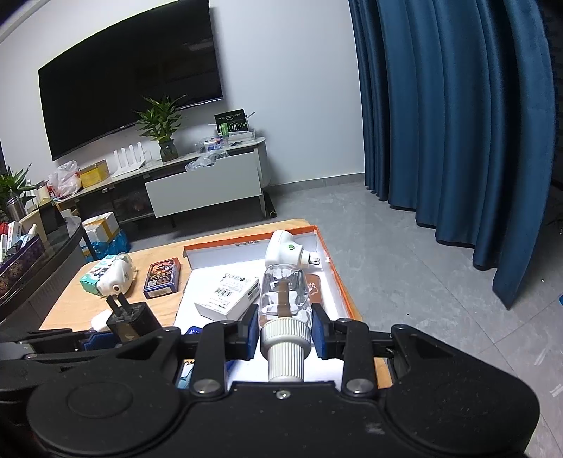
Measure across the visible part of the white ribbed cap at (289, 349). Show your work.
Physical size: about 2.2 cm
Edges: (260, 349), (310, 349)
Apparent size = 310 - 260 = 50 px
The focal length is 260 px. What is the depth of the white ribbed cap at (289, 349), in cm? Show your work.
Distance = focal length * physical size / apparent size = 260 * 2.2 / 50 = 11.4 cm
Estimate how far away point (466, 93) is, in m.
0.698
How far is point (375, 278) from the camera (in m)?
0.972
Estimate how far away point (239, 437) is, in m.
0.041
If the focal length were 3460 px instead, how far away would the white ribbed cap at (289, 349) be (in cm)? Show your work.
Distance = focal length * physical size / apparent size = 3460 * 2.2 / 50 = 152.2 cm
